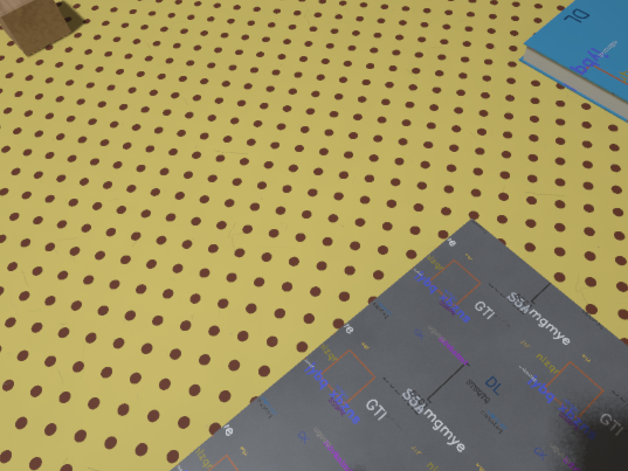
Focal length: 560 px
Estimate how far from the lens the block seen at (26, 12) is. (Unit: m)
0.379 meters.
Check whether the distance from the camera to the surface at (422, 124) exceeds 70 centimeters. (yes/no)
No.
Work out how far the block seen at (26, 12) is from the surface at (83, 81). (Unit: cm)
5.7 centimeters.
